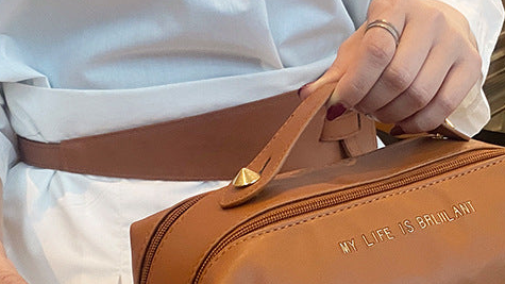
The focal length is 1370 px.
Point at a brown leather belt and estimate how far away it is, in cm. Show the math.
Position in the image: (202, 143)
Edges: (20, 159), (374, 130)
Size in pixels = √((374 − 20)² + (159 − 130)²) = 355 px
Physical size ≈ 20.0 cm
Depth = focal length × physical size ÷ size in pixels = 1370 × 20.0 ÷ 355 = 77.2 cm
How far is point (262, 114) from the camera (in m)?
0.776
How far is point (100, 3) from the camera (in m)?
0.743
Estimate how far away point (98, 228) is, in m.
0.762
